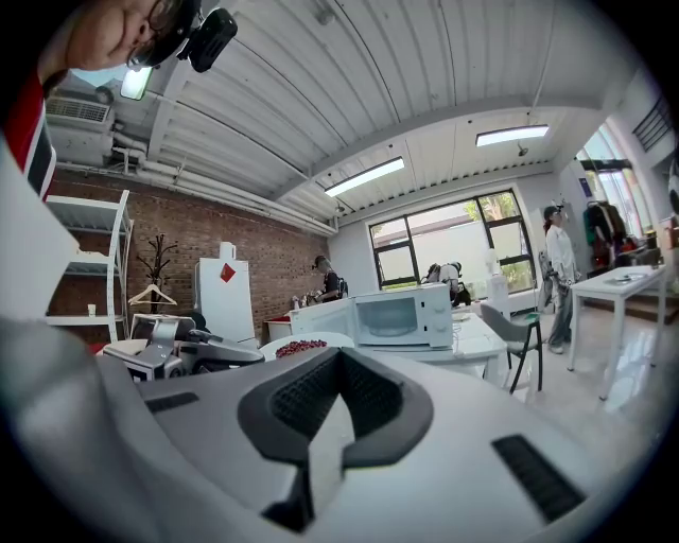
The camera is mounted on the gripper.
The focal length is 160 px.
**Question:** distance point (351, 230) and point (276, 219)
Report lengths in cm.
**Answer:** It's about 181.5 cm.

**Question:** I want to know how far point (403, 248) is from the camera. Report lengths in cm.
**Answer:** About 337.7 cm from the camera.

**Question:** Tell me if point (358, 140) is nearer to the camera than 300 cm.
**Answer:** yes

